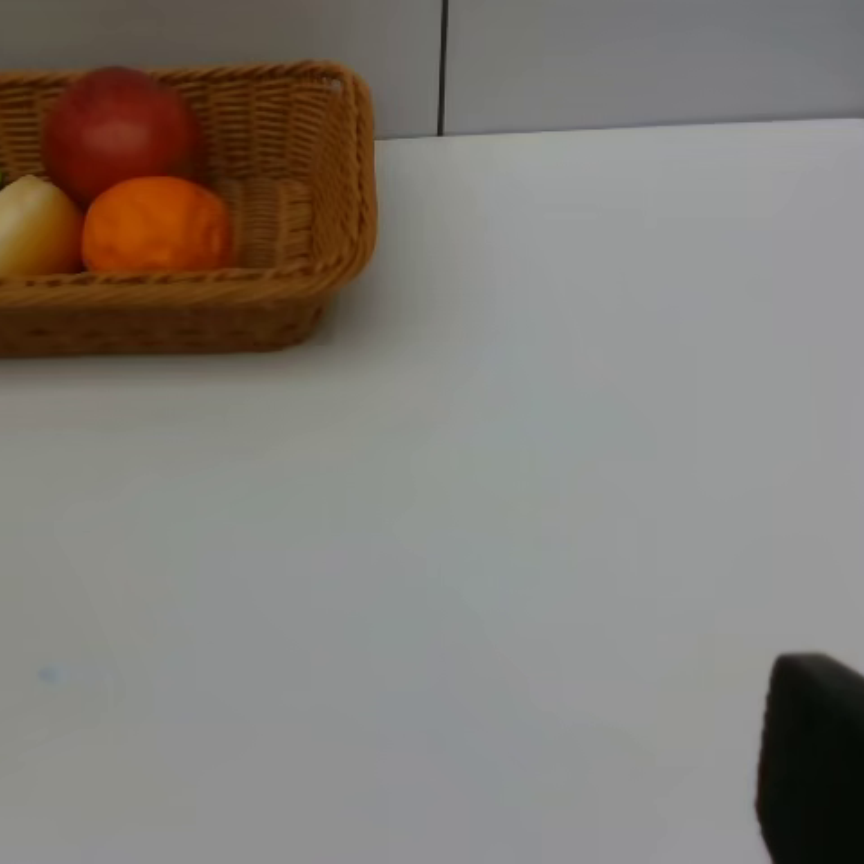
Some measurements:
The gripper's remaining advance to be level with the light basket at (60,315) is 37.9 centimeters.
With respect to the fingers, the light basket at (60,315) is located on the left.
